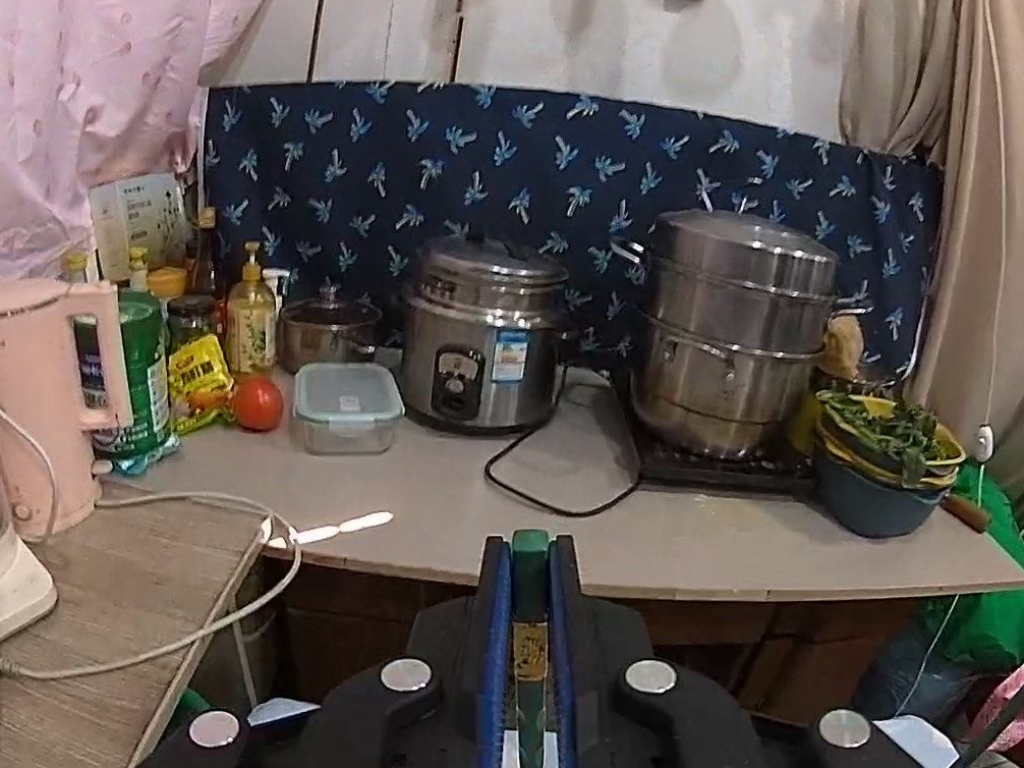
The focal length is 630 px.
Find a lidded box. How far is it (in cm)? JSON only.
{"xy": [345, 406], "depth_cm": 80.7}
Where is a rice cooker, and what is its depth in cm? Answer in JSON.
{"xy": [481, 350], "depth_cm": 86.3}
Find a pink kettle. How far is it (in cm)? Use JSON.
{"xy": [38, 401], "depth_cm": 46.5}
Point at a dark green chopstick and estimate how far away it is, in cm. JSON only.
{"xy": [529, 749], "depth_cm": 12.5}
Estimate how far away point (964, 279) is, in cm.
97.6
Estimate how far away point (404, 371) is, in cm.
92.5
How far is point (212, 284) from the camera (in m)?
0.947
